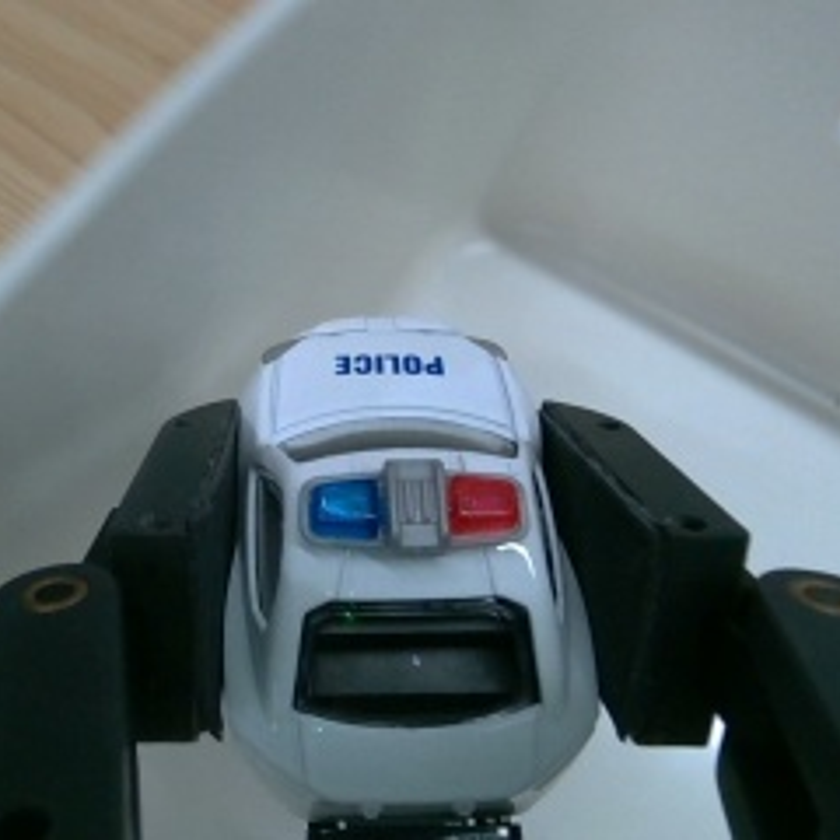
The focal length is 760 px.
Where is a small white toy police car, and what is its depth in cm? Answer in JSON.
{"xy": [411, 694], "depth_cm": 7.6}
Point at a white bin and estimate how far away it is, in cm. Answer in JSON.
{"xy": [568, 176], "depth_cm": 16.1}
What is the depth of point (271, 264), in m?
0.12
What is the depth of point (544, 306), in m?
0.18
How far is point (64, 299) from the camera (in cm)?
8.1
